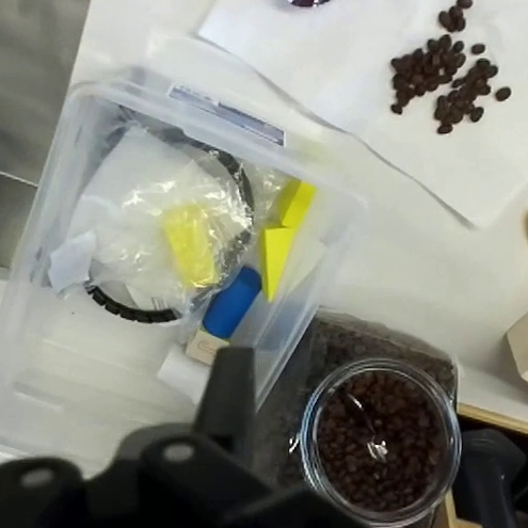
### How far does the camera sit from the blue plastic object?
25.8 in

